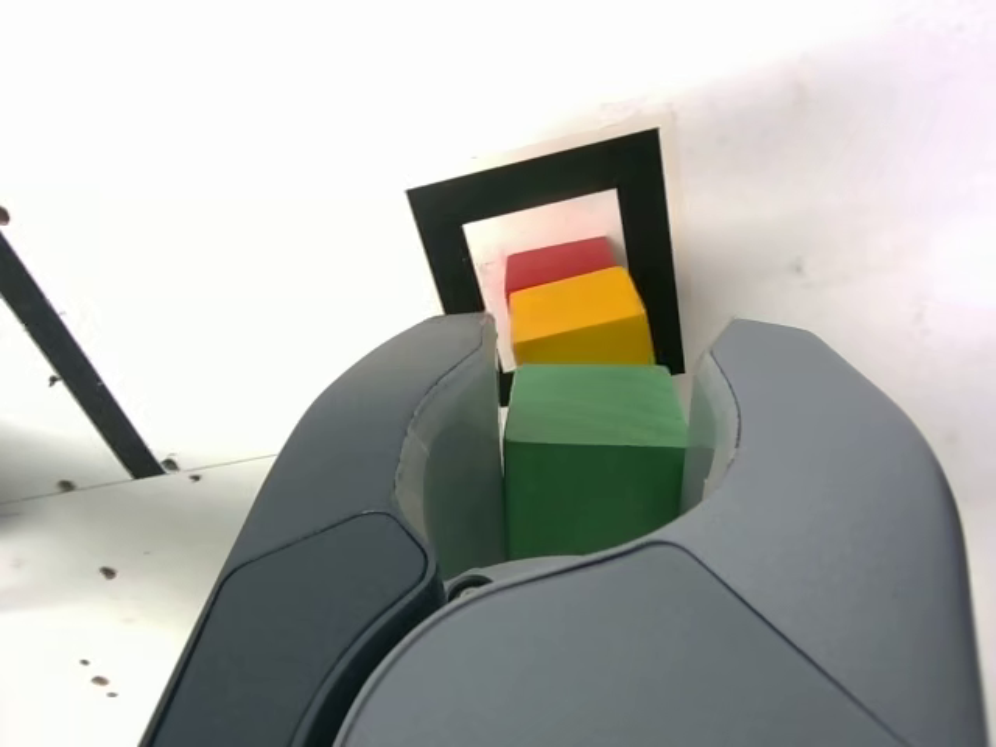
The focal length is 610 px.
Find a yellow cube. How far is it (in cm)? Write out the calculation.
Location: (585, 318)
Edge pixels: (511, 315), (645, 315)
Size in the image = 645 - 511 = 134 px
True size ≈ 4.2 cm
Depth = focal length * true size / size in the image = 610 * 4.2 / 134 = 19.1 cm
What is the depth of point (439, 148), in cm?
22.7
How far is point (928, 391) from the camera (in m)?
0.271
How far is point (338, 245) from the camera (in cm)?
24.8
